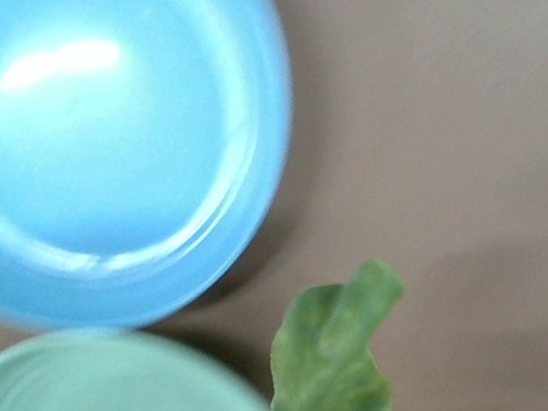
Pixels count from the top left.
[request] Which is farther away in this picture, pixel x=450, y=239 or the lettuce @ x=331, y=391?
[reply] Pixel x=450, y=239.
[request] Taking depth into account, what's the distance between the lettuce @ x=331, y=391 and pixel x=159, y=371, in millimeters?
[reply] 140 millimeters.
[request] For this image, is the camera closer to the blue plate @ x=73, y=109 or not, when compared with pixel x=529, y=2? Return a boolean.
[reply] False
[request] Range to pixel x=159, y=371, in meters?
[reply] 0.271 meters.
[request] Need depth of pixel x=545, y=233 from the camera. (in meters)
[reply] 0.240 meters.
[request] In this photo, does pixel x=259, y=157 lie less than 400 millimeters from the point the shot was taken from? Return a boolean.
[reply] True
